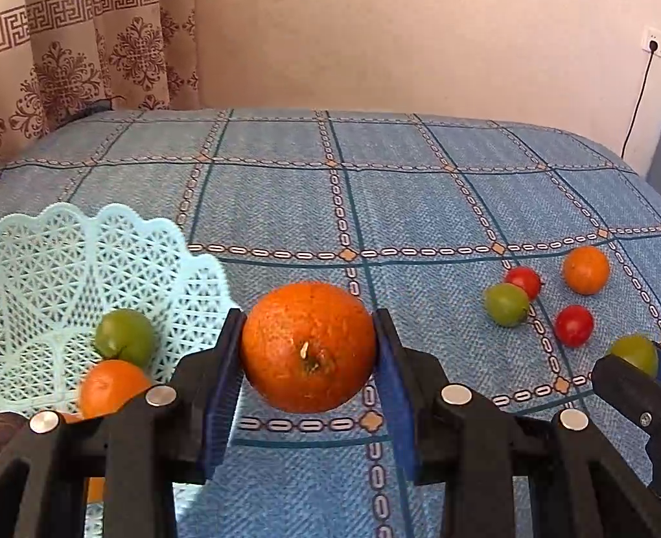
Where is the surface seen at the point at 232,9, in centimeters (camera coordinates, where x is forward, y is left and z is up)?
(87.0, 25.3, 68.0)

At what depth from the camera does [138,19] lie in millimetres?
554

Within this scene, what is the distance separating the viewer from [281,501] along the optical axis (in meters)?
0.163

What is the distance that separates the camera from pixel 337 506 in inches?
6.45

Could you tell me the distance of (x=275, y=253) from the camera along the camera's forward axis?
0.931ft

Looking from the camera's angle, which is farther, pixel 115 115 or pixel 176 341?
pixel 115 115

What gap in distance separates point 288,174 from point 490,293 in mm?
208

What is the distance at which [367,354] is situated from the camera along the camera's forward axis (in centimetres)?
10.6

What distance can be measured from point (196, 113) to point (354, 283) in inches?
13.86

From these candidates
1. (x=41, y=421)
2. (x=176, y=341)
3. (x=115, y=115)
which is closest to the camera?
(x=41, y=421)

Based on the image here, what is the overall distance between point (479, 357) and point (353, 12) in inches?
38.82

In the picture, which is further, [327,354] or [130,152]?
[130,152]

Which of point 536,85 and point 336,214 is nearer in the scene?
point 336,214

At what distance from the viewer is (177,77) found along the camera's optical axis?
3.068 ft

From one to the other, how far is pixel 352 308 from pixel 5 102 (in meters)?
0.501

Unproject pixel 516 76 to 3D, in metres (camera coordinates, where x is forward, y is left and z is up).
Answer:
(1.011, -0.577, 0.561)

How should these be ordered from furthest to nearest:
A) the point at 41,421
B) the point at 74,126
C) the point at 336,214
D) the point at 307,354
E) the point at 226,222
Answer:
the point at 74,126, the point at 336,214, the point at 226,222, the point at 307,354, the point at 41,421

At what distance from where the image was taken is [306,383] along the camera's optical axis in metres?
0.099

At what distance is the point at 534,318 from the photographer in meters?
0.255

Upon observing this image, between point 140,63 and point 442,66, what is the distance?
2.643 feet

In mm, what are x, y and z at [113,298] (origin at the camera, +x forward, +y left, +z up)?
(219, 132, -21)

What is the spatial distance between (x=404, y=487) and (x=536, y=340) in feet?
0.444

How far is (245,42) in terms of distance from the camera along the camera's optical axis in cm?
93.6
